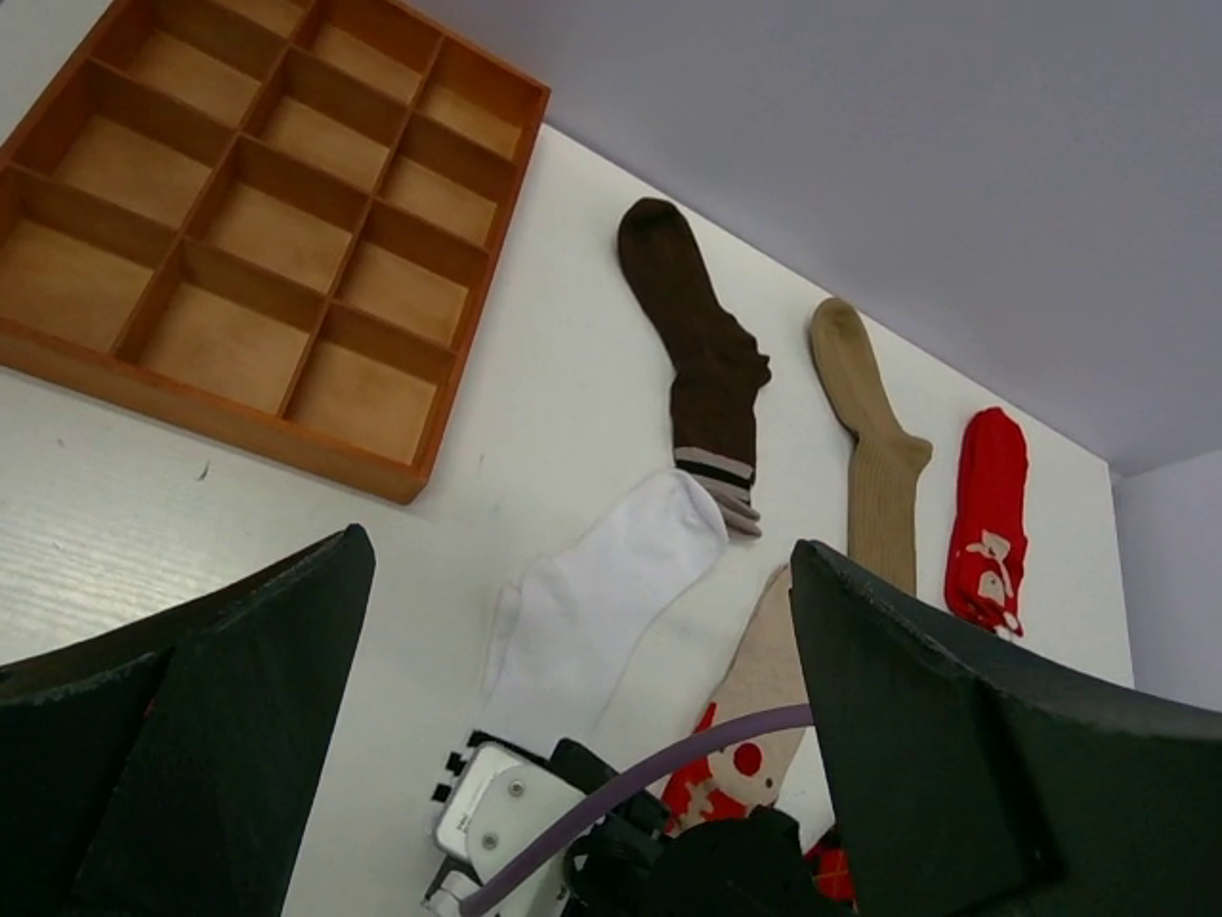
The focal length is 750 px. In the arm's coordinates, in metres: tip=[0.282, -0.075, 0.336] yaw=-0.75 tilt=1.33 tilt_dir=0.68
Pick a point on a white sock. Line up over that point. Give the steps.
White sock: at (592, 602)
Going straight down, the gripper lands at: (307, 698)
Offset right in the picture ≈ 0.171 m
Offset up in the picture ≈ 0.073 m
Picture right, in the arm's axes = (cos(yaw), sin(yaw)) = (cos(-0.75), sin(-0.75)) = (0.732, -0.682)
Picture up, in the arm's axes = (-sin(yaw), cos(yaw)) = (0.682, 0.732)
Move = offset right * picture right + offset up * picture up = 0.171 * (0.732, -0.682) + 0.073 * (0.682, 0.732) = (0.175, -0.063) m
Goal = tip + move = (0.282, -0.075) + (0.175, -0.063) = (0.457, -0.138) m
Length of the move = sqrt(0.175^2 + (-0.063)^2) = 0.186 m
Lined up already (within 0.02 m)? 0.186 >= 0.02, so no
